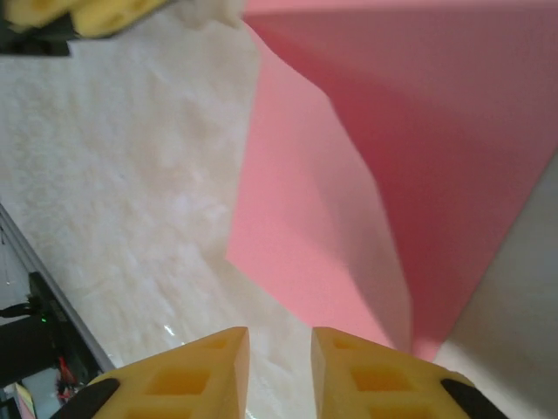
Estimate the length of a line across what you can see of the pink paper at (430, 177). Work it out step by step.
True size ≈ 9.4 cm
Edge pixels: (244, 164), (533, 185)
Size in pixels = √((533 − 244)² + (185 − 164)²) = 290 px
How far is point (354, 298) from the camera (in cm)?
11.3
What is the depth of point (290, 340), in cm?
13.8
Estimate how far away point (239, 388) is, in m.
0.086
